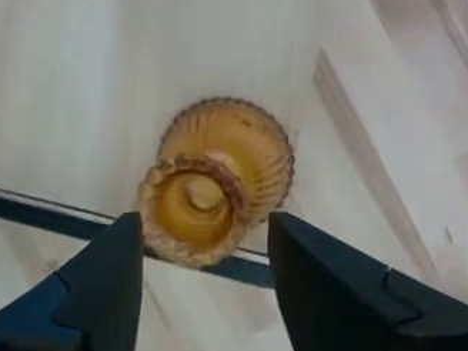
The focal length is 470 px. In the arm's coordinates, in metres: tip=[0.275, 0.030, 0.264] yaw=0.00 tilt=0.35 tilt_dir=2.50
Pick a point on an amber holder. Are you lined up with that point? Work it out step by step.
Amber holder: pixel (210, 183)
Going straight down, the gripper lands at: (244, 194)
Gap right in the picture ~ -0.012 m
Gap up in the picture ~ 0.003 m
Picture right, in the arm's axes = (cos(yaw), sin(yaw)) = (cos(0.00), sin(0.00)) = (1.000, 0.000)
Picture up, in the arm's axes = (-sin(yaw), cos(yaw)) = (0.000, 1.000)
Move = gap right * picture right + gap up * picture up = -0.012 * (1.000, 0.000) + 0.003 * (0.000, 1.000) = (-0.012, 0.003) m
Target = tip + move = (0.275, 0.030) + (-0.012, 0.003) = (0.263, 0.033) m
Length of the move = sqrt((-0.012)**2 + 0.003**2) = 0.012 m
Lined up (within 0.02 m)? 0.012 < 0.02, so yes
